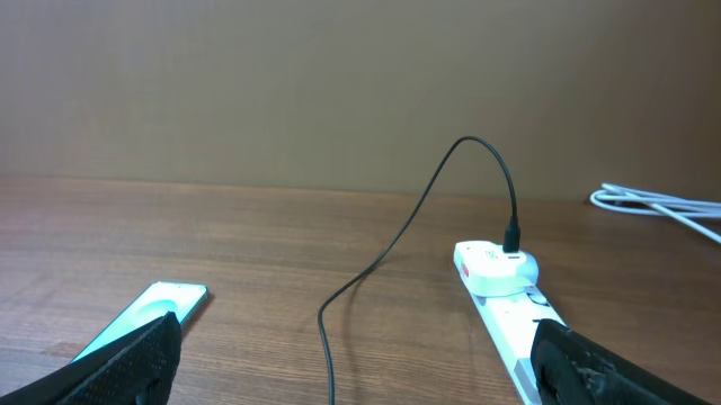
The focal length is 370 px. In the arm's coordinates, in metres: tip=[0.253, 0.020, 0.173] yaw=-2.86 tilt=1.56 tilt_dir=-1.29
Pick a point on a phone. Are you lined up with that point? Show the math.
Phone: at (176, 297)
Where the gripper would land if lowered vertically: below the image
Error right in the image ≈ -0.187 m
Error up in the image ≈ 0.225 m
Image right, in the arm's axes = (cos(yaw), sin(yaw)) = (cos(-2.86), sin(-2.86)) = (-0.961, -0.278)
Image up, in the arm's axes = (-sin(yaw), cos(yaw)) = (0.278, -0.961)
Move = error right × image right + error up × image up = -0.187 × (-0.961, -0.278) + 0.225 × (0.278, -0.961) = (0.242, -0.164) m
Goal = tip + move = (0.253, 0.020) + (0.242, -0.164) = (0.495, -0.144) m
Length of the move = √(0.242² + (-0.164)²) = 0.292 m
Lined up (within 0.02 m)? 0.292 ≥ 0.02, so no
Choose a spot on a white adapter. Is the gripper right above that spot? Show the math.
White adapter: at (499, 273)
Where the gripper would land if lowered vertically: below the image
Error right in the image ≈ 0.135 m
Error up in the image ≈ 0.212 m
Image right, in the arm's axes = (cos(yaw), sin(yaw)) = (cos(-2.86), sin(-2.86)) = (-0.961, -0.278)
Image up, in the arm's axes = (-sin(yaw), cos(yaw)) = (0.278, -0.961)
Move = error right × image right + error up × image up = 0.135 × (-0.961, -0.278) + 0.212 × (0.278, -0.961) = (-0.071, -0.241) m
Goal = tip + move = (0.253, 0.020) + (-0.071, -0.241) = (0.182, -0.221) m
Length of the move = √((-0.071)² + (-0.241)²) = 0.251 m
Lined up (within 0.02 m)? 0.251 ≥ 0.02, so no
